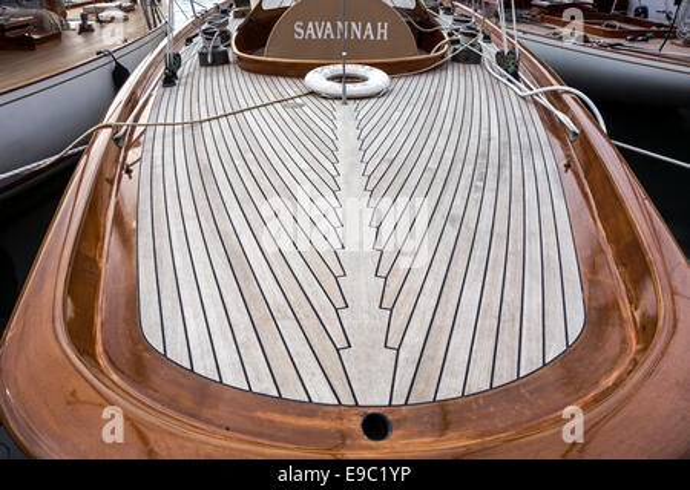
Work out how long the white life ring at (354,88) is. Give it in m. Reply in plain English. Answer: 0.71 m.
